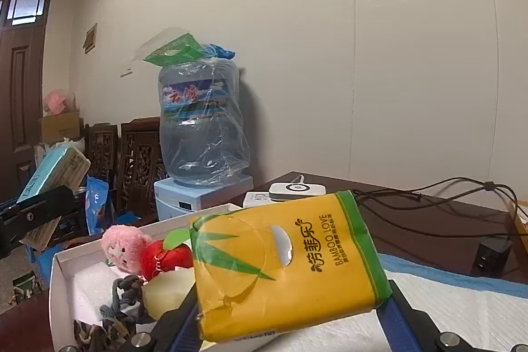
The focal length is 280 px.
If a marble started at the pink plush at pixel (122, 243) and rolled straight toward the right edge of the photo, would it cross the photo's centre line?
yes
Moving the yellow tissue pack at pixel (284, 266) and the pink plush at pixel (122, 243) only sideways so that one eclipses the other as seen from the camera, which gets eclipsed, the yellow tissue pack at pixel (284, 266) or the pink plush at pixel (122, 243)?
the pink plush
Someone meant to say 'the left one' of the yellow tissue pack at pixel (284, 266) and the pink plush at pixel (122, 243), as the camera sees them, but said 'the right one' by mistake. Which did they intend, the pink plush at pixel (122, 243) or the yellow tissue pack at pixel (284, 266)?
the pink plush
